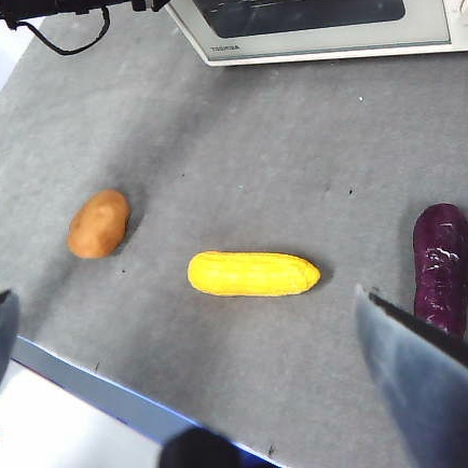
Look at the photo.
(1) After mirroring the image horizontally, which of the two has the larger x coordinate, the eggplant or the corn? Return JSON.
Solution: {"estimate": "the corn"}
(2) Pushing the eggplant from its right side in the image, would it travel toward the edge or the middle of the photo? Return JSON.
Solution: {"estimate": "the middle"}
